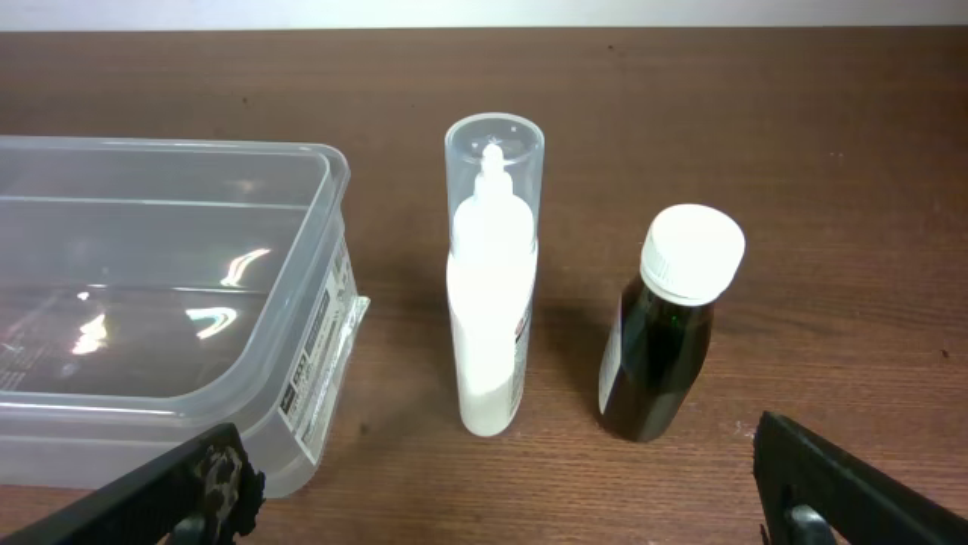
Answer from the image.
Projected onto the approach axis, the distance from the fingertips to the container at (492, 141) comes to 80mm.
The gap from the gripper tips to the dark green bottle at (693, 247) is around 100mm.
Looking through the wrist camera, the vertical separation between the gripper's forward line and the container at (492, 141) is 45mm up.
